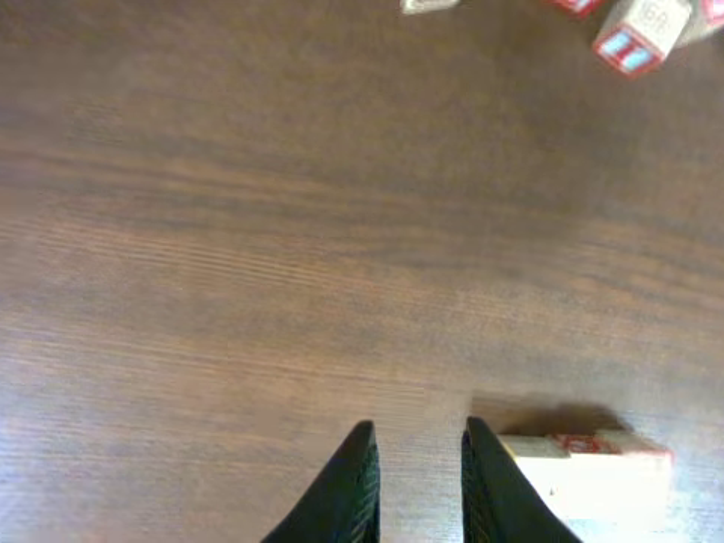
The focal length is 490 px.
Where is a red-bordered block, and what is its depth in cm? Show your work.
Position in the image: (626, 50)
Opposite edges: (606, 33), (649, 70)
Span in pixels = √((649 − 606)² + (70 − 33)²) = 57 px
Physical span ≈ 3.0 cm
Distance from the camera = focal length × physical span / span in pixels = 490 × 3.0 / 57 = 25.8 cm
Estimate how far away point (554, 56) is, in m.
0.269
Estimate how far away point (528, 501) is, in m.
0.065
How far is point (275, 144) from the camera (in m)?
0.237
